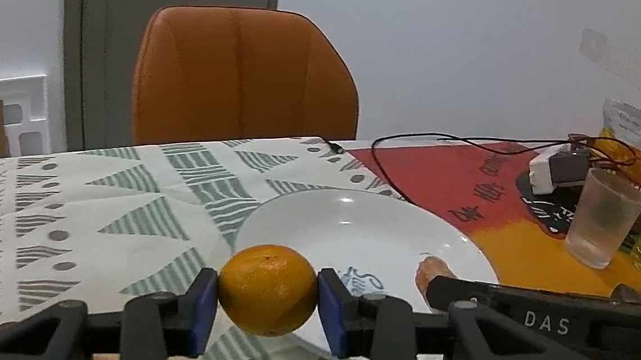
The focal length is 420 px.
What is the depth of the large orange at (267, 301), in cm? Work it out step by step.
Physical span ≈ 3.3 cm
Edge pixels: (267, 245), (267, 335)
Span in pixels = 335 - 245 = 90 px
Depth = focal length × physical span / span in pixels = 420 × 3.3 / 90 = 15.4 cm
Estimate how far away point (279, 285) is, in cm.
14.1
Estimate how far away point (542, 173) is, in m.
0.528
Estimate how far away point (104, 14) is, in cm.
143.1
